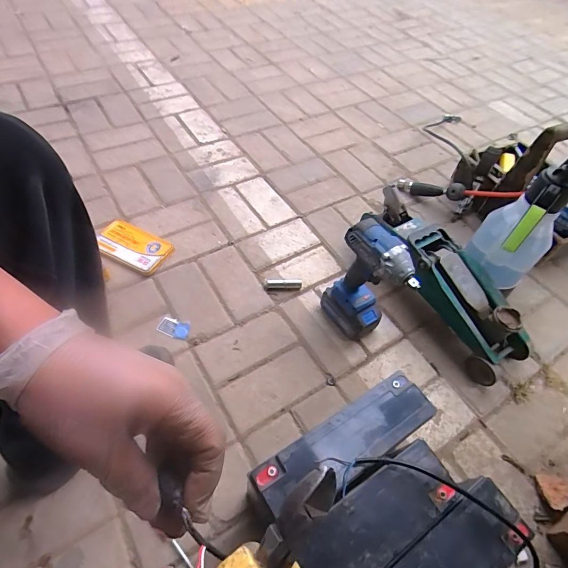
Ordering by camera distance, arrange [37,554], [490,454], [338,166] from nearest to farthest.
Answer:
[37,554] → [490,454] → [338,166]

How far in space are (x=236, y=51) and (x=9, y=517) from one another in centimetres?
163.2

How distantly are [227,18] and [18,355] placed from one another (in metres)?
1.958

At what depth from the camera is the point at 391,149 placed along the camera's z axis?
44.92 inches

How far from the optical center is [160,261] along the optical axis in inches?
31.49

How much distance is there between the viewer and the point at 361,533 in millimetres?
396

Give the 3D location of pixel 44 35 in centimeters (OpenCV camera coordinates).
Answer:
(-96.6, -100.0, 144.9)

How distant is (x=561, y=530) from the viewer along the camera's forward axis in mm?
536

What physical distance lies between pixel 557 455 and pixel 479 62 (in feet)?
5.405

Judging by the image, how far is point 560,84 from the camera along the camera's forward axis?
1.544 meters

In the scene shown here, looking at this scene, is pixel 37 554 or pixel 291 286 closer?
pixel 37 554

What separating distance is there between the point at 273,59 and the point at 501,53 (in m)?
1.099

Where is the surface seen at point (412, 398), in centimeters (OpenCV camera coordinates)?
(17.6, 15.7, 49.2)

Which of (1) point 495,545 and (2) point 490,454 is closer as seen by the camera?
(1) point 495,545

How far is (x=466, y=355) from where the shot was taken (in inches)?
27.89

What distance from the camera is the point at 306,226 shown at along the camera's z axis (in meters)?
0.903

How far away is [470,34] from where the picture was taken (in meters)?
1.763

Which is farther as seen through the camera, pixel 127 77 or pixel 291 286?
pixel 127 77

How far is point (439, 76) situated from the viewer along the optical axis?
1.487 m

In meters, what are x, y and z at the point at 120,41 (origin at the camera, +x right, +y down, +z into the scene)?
(-0.665, -0.982, 1.458)

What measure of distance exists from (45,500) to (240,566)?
1.749 ft

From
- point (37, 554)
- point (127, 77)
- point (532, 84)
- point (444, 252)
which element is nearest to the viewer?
point (37, 554)

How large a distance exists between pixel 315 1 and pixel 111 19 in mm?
1062
